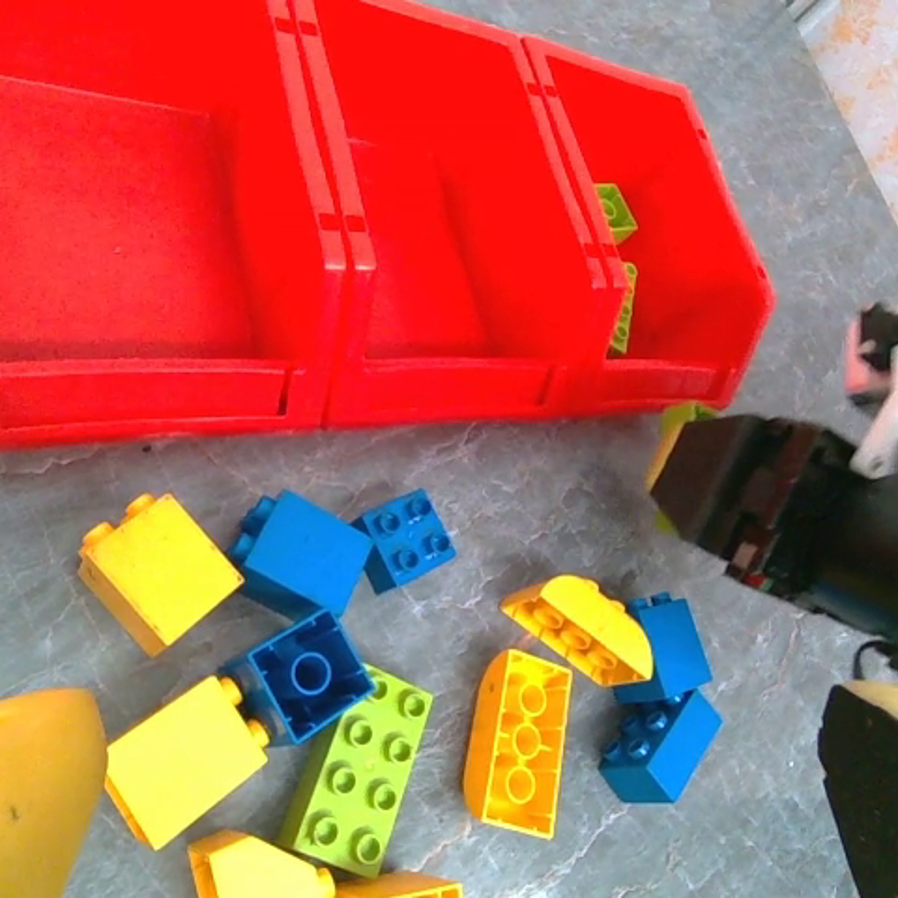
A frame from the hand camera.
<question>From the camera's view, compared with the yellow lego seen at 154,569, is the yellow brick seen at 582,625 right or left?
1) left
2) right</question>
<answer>2</answer>
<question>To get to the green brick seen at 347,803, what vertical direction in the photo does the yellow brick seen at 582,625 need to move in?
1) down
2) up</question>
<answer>1</answer>
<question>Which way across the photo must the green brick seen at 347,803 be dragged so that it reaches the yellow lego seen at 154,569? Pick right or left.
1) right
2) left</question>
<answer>2</answer>
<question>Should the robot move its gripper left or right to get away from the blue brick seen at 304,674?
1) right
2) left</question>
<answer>1</answer>
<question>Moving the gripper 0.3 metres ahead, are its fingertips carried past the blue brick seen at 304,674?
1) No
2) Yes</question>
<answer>2</answer>
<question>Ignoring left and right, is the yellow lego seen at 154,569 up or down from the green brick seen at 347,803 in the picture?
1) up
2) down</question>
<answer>1</answer>
